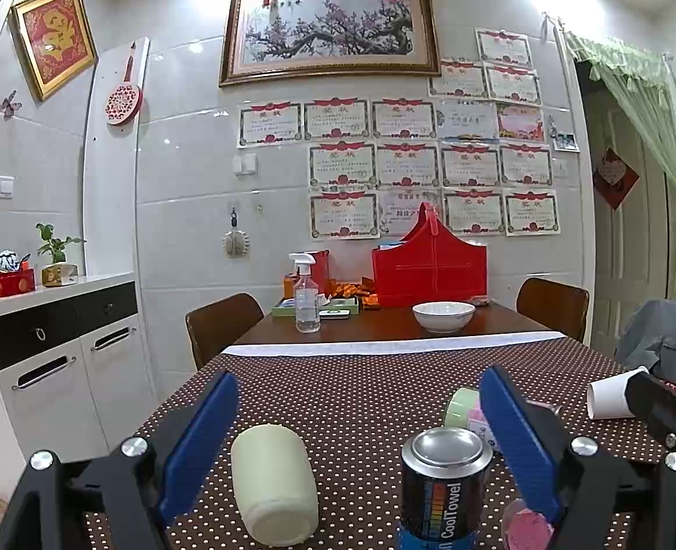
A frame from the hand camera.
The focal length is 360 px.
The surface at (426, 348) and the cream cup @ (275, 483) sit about 22.8 inches from each other.
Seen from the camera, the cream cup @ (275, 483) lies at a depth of 10.2 inches.
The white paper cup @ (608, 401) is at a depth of 14.2 inches.
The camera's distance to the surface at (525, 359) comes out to 25.5 inches.
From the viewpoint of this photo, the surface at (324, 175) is 57.4 inches away.
